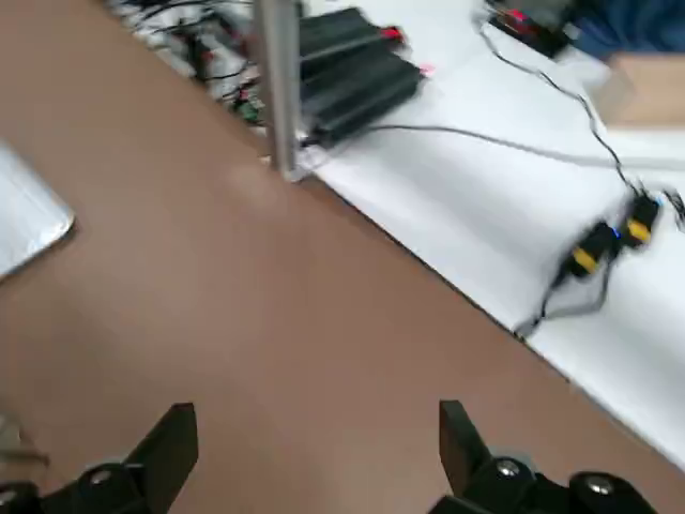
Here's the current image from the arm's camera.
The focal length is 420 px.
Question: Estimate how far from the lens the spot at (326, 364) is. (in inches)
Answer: 21.6 inches

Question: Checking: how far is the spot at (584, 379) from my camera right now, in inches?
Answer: 22.1 inches

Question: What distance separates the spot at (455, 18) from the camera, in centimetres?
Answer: 97.0 centimetres

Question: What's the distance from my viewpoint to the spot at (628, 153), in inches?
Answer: 31.1 inches

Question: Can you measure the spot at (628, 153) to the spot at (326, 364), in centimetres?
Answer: 70.7 centimetres

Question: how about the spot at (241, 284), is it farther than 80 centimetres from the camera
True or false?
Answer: false

